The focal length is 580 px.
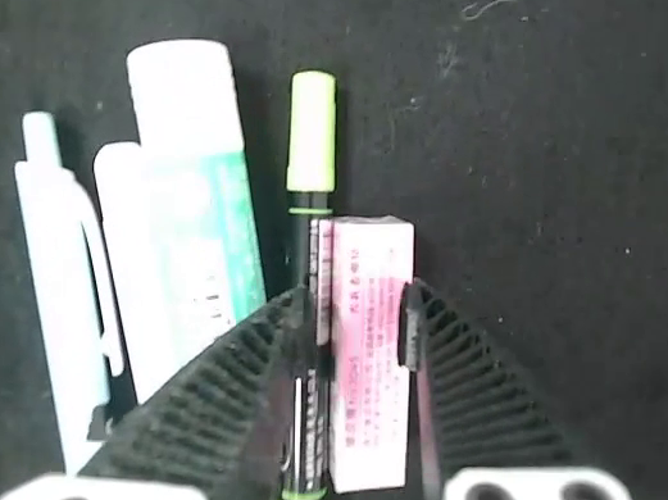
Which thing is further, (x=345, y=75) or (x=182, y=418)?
(x=345, y=75)

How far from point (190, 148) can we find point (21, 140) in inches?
1.62

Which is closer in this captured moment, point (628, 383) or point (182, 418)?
point (182, 418)

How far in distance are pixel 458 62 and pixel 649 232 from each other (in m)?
0.064

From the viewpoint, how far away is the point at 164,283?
0.413ft

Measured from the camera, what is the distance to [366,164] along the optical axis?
0.135 m

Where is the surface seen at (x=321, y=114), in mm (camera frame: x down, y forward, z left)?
(-30, 128, 3)

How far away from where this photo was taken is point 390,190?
0.136 metres

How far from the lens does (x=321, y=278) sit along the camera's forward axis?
5.28 inches

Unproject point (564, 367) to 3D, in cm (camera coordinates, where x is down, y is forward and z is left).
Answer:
(3.0, 14.4, -5.8)

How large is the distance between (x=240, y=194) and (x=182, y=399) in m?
0.047

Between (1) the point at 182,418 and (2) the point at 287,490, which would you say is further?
(2) the point at 287,490

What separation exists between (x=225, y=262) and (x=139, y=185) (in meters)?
0.024

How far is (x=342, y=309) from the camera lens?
5.27 inches

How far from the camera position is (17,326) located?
0.445ft

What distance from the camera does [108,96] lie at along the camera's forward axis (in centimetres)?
13.2

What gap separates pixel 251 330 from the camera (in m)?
0.115

